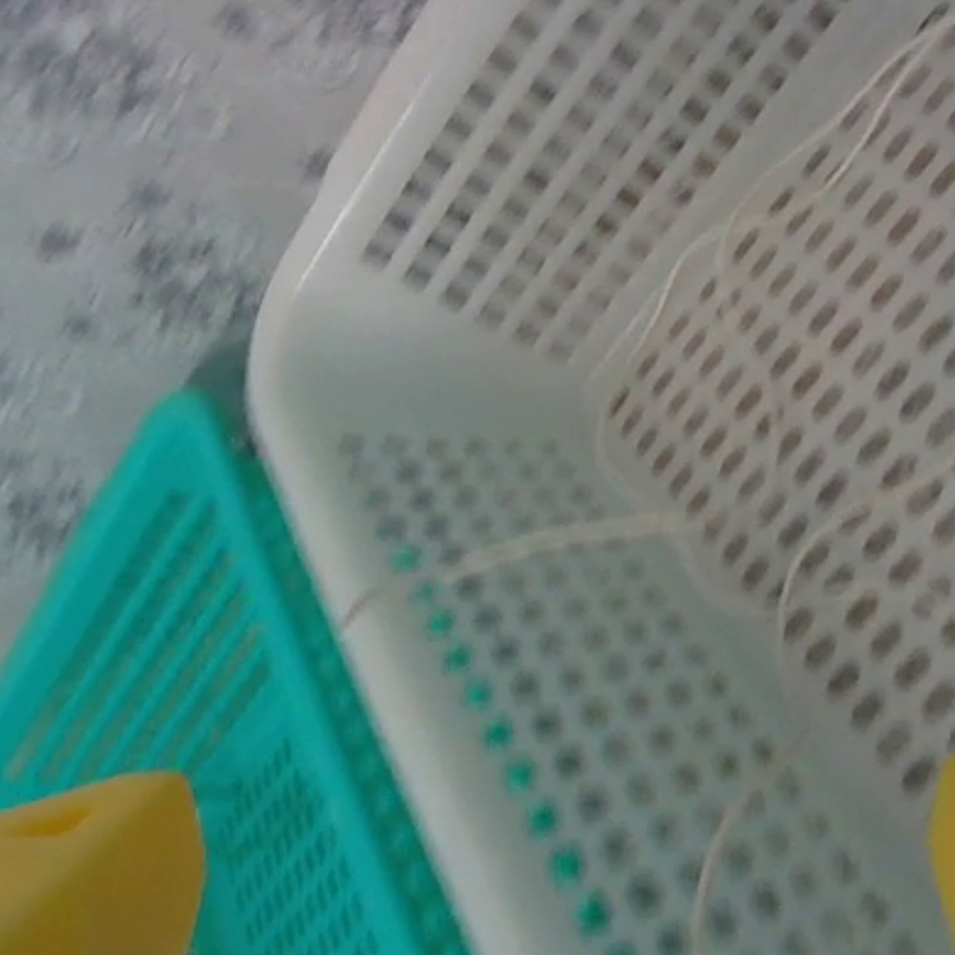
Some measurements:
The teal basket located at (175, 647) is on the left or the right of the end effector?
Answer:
Left
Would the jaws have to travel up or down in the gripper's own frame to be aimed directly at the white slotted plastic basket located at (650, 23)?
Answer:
Up
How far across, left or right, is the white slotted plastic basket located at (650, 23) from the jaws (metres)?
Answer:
Right: 0.026 m
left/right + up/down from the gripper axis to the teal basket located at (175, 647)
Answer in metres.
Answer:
Left: 0.150 m, down: 0.162 m
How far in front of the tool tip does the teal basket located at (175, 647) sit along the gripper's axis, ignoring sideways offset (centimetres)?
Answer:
24.1 cm
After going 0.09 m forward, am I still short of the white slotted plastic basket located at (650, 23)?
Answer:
Yes
